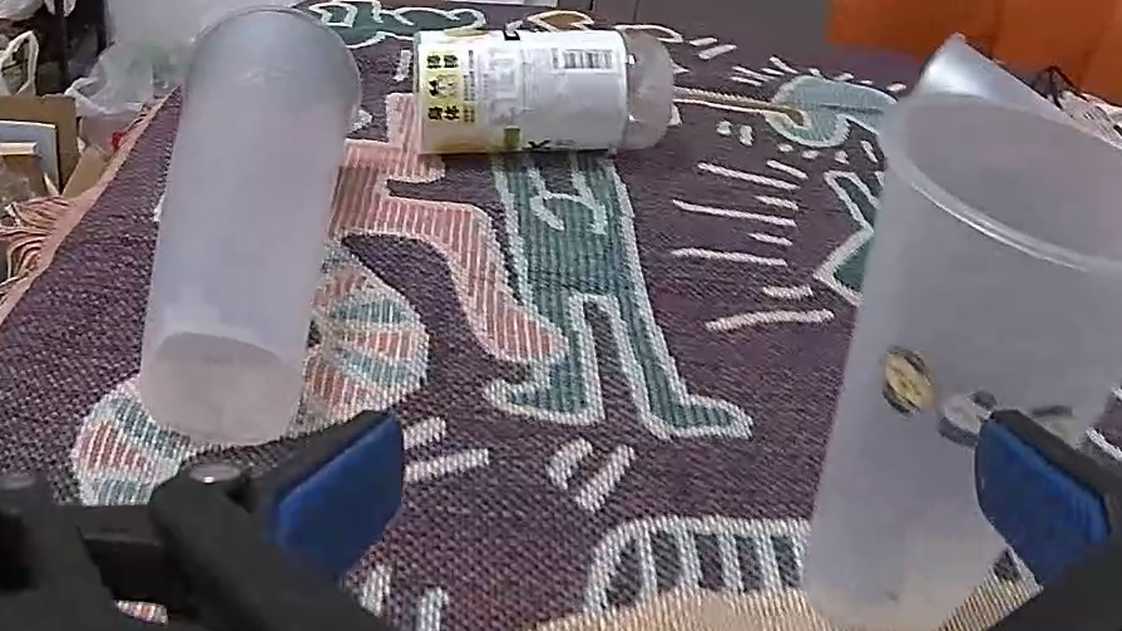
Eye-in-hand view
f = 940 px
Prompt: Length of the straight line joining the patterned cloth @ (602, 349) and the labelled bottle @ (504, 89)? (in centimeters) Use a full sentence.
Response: Between the patterned cloth @ (602, 349) and the labelled bottle @ (504, 89), the distance is 14.9 cm.

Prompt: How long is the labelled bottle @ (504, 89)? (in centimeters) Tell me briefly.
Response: End to end, the labelled bottle @ (504, 89) spans about 13.1 cm.

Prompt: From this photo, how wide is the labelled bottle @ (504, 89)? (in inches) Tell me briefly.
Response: The labelled bottle @ (504, 89) measures 2.3 in across.

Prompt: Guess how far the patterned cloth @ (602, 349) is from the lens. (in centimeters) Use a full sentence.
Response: The z-distance from the camera to the patterned cloth @ (602, 349) is 36.5 cm.

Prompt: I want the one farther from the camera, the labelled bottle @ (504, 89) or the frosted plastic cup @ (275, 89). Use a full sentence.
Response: Seen from the camera, of the labelled bottle @ (504, 89) and the frosted plastic cup @ (275, 89) the further one is the labelled bottle.

